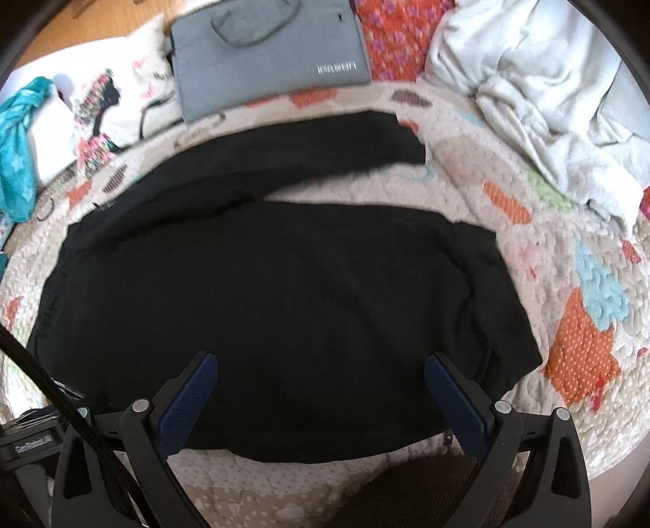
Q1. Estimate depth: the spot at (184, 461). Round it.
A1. 11 centimetres

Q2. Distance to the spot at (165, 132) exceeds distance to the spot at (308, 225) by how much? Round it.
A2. 22 centimetres

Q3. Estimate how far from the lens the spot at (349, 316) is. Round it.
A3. 14 centimetres

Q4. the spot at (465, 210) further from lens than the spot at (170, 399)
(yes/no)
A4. yes

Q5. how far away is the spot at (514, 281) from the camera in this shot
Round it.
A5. 14 centimetres

